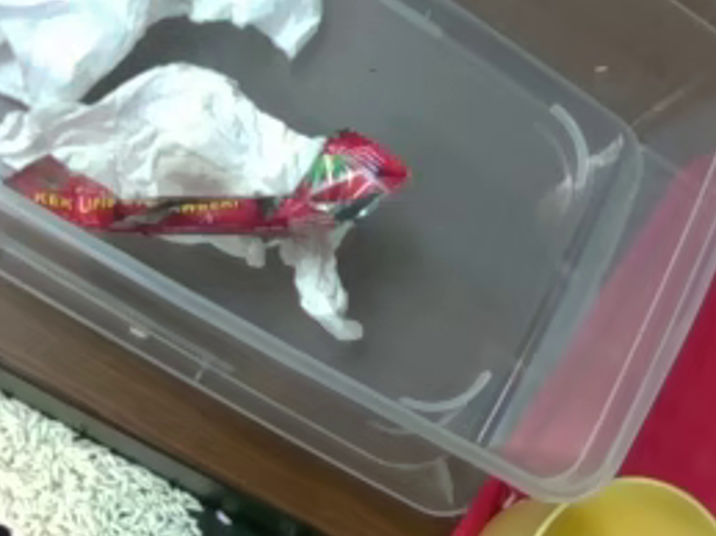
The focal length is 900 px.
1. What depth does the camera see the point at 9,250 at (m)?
About 0.33 m.
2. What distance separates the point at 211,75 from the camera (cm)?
About 32 cm.
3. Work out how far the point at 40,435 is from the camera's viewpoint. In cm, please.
About 32 cm.
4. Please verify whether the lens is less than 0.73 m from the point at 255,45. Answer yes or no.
Yes.
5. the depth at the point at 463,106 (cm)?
About 38 cm.
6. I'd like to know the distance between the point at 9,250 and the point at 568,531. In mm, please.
About 226 mm.
